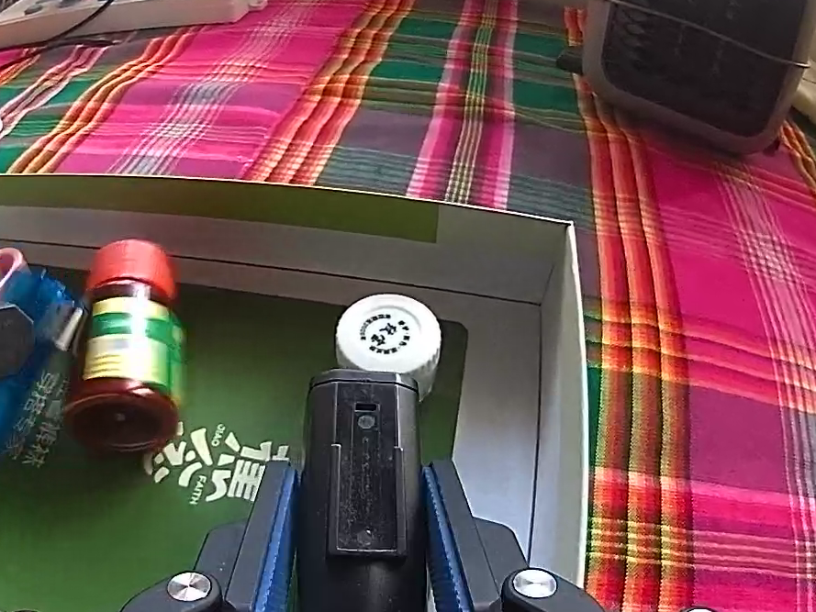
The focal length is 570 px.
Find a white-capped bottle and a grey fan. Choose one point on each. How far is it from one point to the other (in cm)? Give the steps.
White-capped bottle: pixel (390, 340), depth ≈ 14.2 cm
Grey fan: pixel (707, 15), depth ≈ 19.4 cm
Offset in the image plane ≈ 21.8 cm
Depth offset = 19.4 − 14.2 = 5.2 cm
Distance = √(offset in the image plane² + depth offset²) = √(21.8² + 5.2²) = 22.4 cm
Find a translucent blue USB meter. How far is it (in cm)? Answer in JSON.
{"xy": [18, 400], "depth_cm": 13.6}
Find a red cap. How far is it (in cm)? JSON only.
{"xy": [132, 266], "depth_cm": 14.0}
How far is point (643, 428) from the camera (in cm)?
14.7
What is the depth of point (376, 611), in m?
0.094
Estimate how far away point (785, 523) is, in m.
0.124
